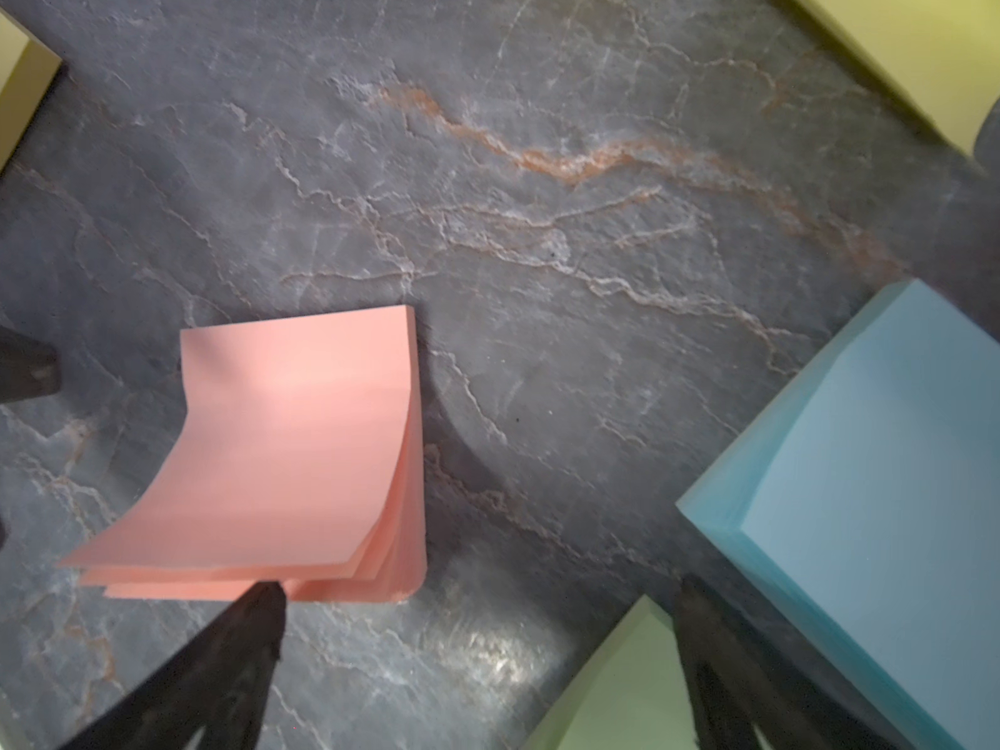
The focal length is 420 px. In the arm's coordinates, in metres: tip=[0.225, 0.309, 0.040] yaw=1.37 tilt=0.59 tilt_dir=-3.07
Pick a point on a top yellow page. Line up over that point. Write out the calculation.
Top yellow page: at (948, 50)
Spot straight below the gripper: (494, 560)
Gap right in the image ≈ 0.118 m
Gap up in the image ≈ 0.127 m
Image right, in the arm's axes = (cos(yaw), sin(yaw)) = (cos(1.37), sin(1.37)) = (0.199, 0.980)
Image up, in the arm's axes = (-sin(yaw), cos(yaw)) = (-0.980, 0.199)
Move = gap right × image right + gap up × image up = 0.118 × (0.199, 0.980) + 0.127 × (-0.980, 0.199) = (-0.101, 0.141) m
Goal = tip + move = (0.225, 0.309) + (-0.101, 0.141) = (0.124, 0.450) m
Length of the move = √((-0.101)² + 0.141²) = 0.173 m
Lined up before the move (within 0.02 m)? 0.173 ≥ 0.02, so no
